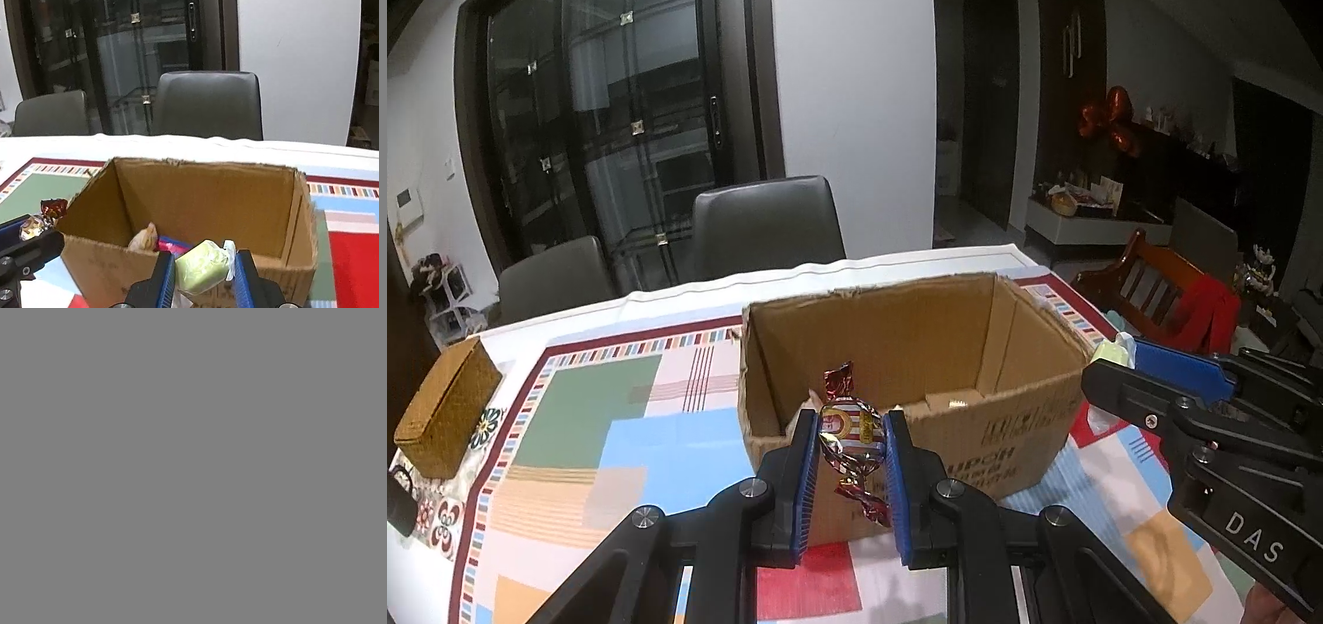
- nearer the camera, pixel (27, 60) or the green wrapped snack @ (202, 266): The green wrapped snack @ (202, 266).
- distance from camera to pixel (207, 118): 94.5 centimetres.
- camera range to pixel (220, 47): 137.6 centimetres.
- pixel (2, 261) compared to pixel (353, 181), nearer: Pixel (2, 261).
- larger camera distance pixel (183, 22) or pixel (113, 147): Pixel (183, 22).
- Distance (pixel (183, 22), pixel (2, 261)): 149.9 centimetres.
